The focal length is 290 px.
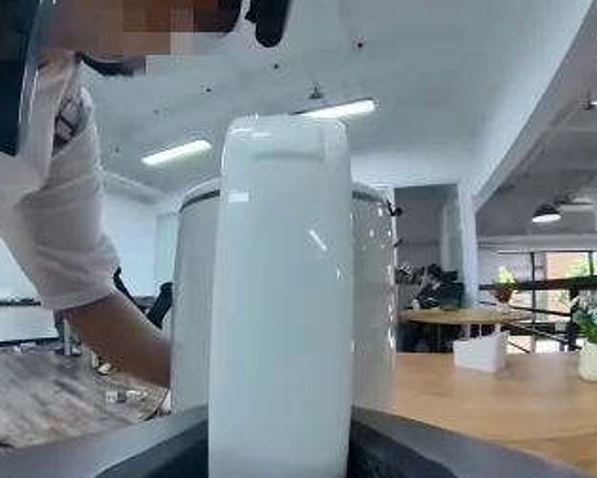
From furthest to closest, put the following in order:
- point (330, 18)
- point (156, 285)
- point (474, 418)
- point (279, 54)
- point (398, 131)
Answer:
point (156, 285), point (398, 131), point (279, 54), point (330, 18), point (474, 418)

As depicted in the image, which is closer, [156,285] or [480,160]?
[480,160]

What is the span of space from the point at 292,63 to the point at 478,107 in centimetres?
235.8

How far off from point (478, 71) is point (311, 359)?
3947 mm

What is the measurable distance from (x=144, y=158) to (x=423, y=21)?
13.483 feet

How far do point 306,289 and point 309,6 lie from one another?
3.53 metres

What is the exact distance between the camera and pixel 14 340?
283.3 cm

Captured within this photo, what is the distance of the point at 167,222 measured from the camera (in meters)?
5.37

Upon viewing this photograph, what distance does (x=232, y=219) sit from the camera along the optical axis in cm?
7.7

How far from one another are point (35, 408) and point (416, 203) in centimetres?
506.7

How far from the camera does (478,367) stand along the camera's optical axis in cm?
61.0

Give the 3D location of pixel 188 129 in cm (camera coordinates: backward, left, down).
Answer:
(-473.2, 191.2, -195.8)

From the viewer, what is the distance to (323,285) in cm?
7.3

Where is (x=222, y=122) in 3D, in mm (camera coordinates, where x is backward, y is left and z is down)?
(-4599, 1253, -1986)

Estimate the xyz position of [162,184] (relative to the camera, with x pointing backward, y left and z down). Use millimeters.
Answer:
(-5459, 2766, -1141)

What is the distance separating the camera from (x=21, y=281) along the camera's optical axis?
10.268 ft

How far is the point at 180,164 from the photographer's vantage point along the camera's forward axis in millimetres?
5390

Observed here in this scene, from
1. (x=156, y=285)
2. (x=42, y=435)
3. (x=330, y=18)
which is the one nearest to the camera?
(x=42, y=435)

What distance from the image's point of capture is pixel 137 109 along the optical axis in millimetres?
4062

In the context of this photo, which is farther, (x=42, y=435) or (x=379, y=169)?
(x=379, y=169)

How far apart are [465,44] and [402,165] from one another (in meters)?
1.76

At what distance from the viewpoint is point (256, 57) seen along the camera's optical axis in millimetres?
3320

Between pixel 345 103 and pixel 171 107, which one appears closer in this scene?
pixel 345 103
